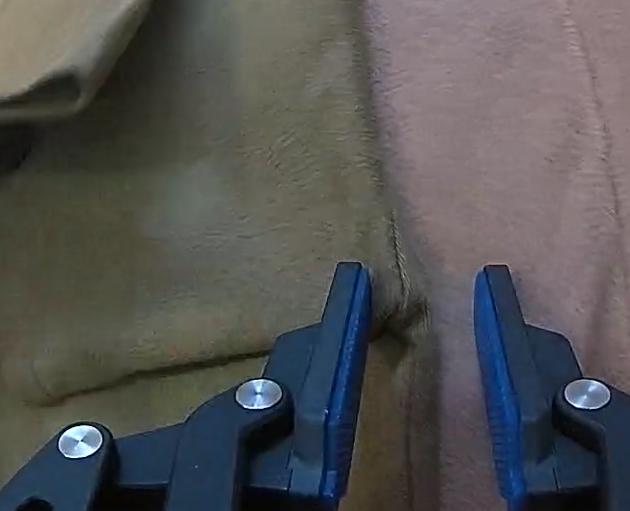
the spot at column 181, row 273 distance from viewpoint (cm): 17.2
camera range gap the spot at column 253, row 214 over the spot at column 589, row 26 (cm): 3.2
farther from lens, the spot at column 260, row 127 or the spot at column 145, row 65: spot at column 145, row 65
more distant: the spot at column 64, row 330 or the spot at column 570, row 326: spot at column 64, row 330
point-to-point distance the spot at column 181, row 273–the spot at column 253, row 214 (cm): 2.8
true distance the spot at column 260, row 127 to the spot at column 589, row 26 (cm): 9.5
